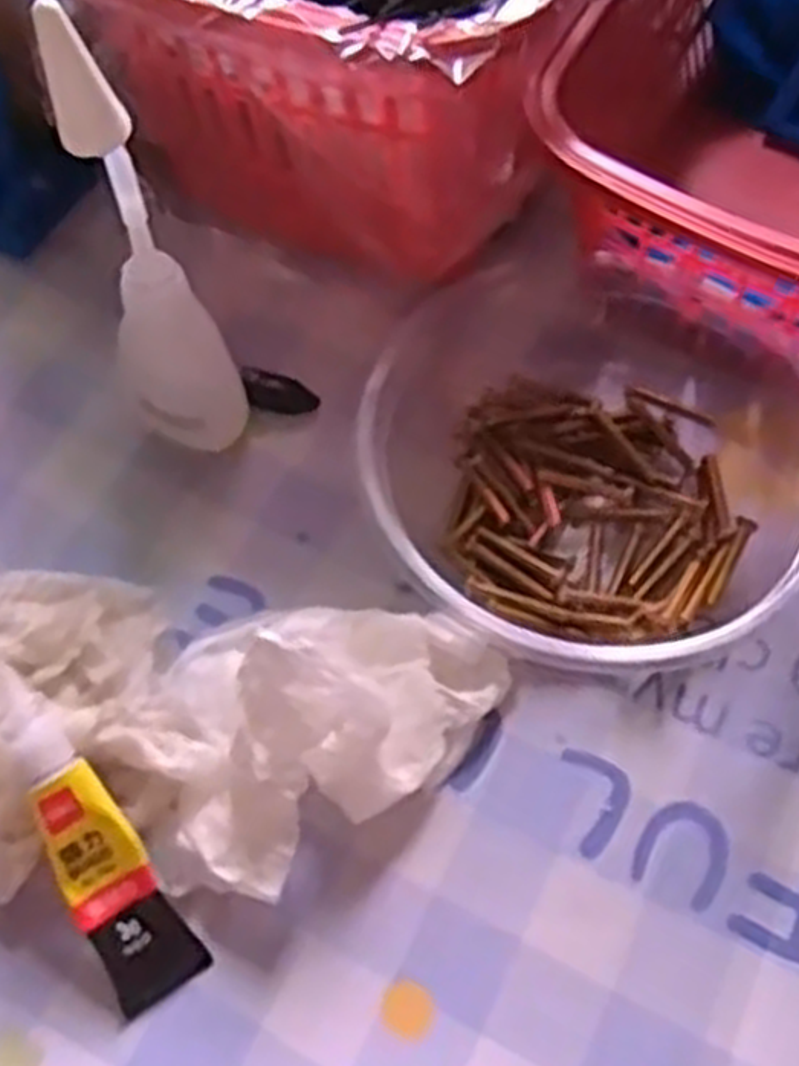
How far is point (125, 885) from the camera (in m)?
0.263
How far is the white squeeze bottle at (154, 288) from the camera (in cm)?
29.4
